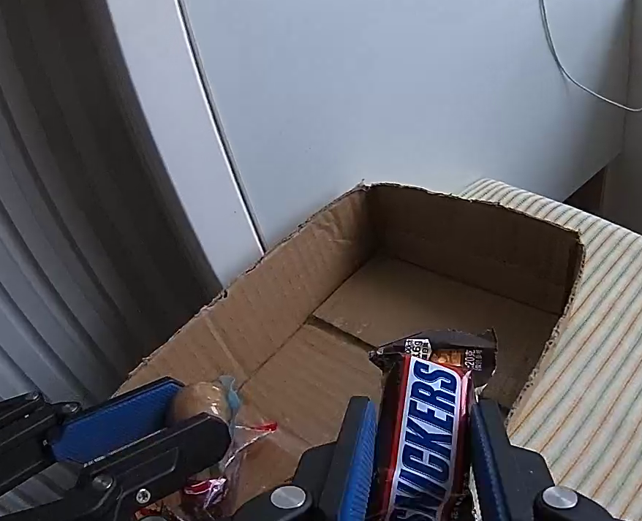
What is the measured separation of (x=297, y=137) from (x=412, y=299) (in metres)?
0.134

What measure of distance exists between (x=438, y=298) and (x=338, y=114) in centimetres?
14.6

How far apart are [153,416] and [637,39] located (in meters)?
0.727

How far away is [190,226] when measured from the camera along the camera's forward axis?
269 millimetres

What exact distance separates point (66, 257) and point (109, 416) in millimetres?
264

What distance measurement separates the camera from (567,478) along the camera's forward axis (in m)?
0.177

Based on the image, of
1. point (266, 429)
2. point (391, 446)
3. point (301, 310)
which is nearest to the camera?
point (391, 446)

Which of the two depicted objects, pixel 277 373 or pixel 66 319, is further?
pixel 66 319

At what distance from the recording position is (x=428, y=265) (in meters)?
0.315

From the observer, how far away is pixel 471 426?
0.105 meters

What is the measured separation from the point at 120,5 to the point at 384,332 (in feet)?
0.817

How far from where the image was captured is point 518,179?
1.546 ft

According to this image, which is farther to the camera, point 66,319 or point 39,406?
point 66,319

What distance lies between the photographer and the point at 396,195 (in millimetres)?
307

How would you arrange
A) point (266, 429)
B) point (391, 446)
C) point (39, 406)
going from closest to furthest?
point (391, 446) → point (39, 406) → point (266, 429)

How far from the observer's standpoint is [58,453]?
13.3 cm

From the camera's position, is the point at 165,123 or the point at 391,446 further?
the point at 165,123

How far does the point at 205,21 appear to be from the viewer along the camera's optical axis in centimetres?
22.6

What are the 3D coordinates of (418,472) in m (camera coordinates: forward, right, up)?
(0.099, 0.022, -0.052)

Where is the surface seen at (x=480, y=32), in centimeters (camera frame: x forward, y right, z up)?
(34.7, 13.0, 20.7)

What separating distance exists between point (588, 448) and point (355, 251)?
20.9 cm

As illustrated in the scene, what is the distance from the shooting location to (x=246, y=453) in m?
0.238

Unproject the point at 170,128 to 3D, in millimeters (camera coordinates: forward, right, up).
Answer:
(237, -87, 73)
